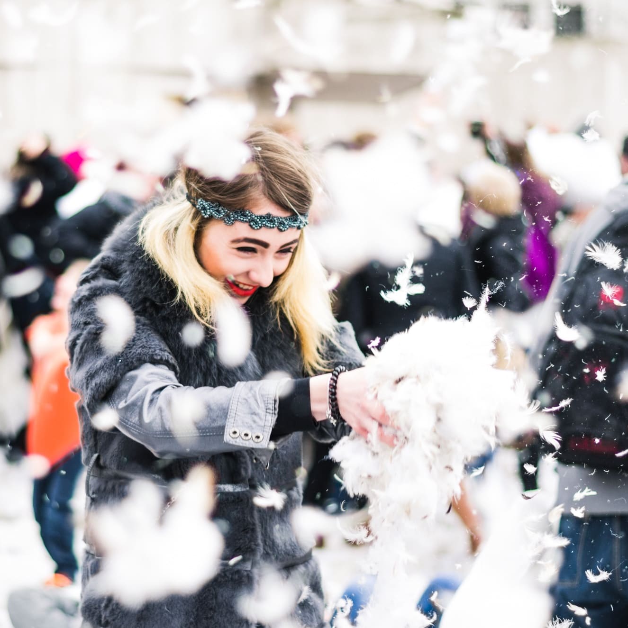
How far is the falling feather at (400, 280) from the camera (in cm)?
452.3
